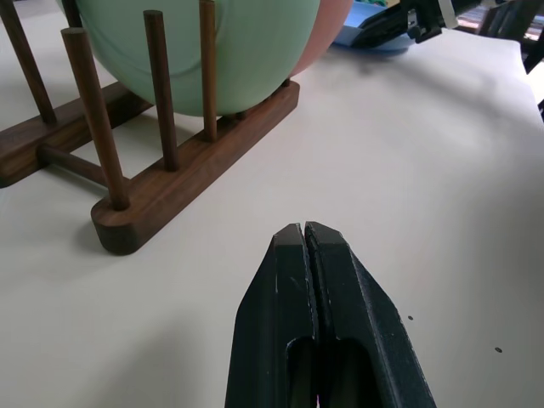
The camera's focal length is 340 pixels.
Query: Distance, the surface at (116, 202) to the surface at (161, 360) in m?
Result: Straight line: 0.067 meters.
Query: depth of the surface at (328, 193)
Report lengths in m.
Result: The camera is 0.197 meters from the surface at (328, 193).
Query: Range to the surface at (314, 191) in m?
Result: 0.197 meters from the camera.
Query: Check which of the surface at (161, 360) and the surface at (338, 96) is farther from the camera.
Result: The surface at (338, 96) is deeper.
Query: depth of the surface at (275, 152)
Report lengths in m.
Result: It's 0.224 meters away.
Query: Find the distance between the surface at (158, 114) and the camera. Report lengths in m.
Result: Around 0.151 meters.
Query: is the surface at (116, 202) closer than 0.3 meters to the camera
Result: Yep.
